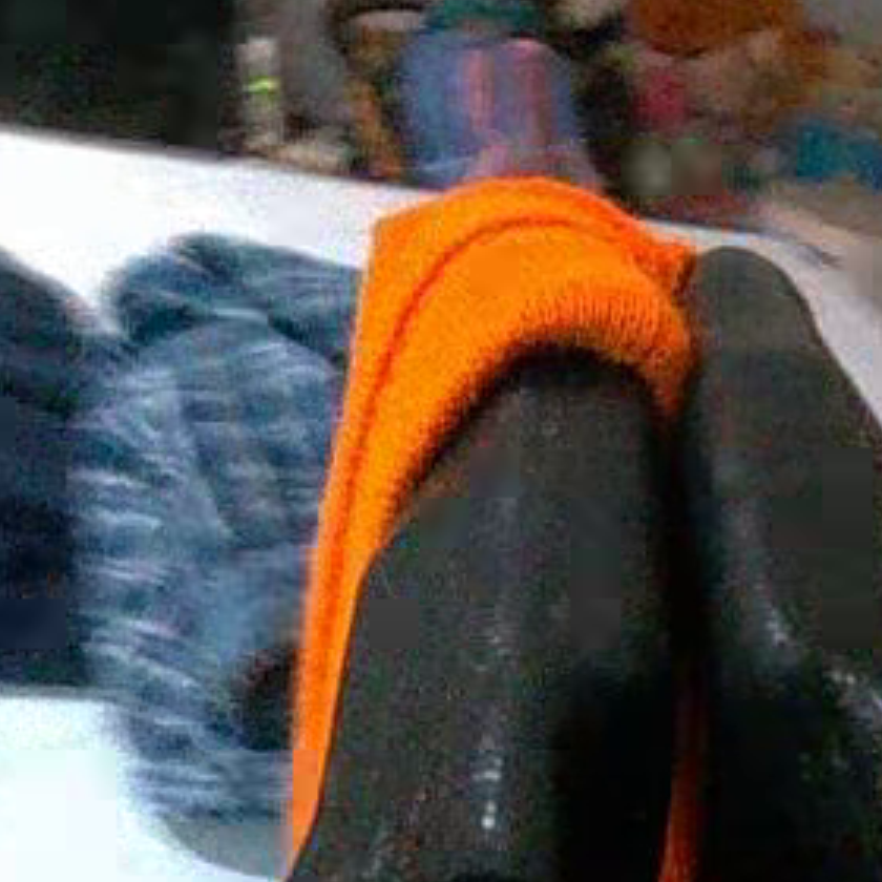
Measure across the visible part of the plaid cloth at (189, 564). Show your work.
Real size: about 16.0 cm
Edge pixels: (156, 809), (234, 241)
Size in the image = sqrt((234 - 156)^2 + (809 - 241)^2) = 573 px
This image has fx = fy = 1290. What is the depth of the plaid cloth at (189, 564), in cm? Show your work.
Depth = focal length * real size / size in the image = 1290 * 16.0 / 573 = 36.0 cm
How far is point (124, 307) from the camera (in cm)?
38.4
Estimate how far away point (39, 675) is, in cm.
34.5
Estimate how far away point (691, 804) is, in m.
0.065
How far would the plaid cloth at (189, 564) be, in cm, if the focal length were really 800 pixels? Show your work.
Depth = focal length * real size / size in the image = 800 * 16.0 / 573 = 22.3 cm
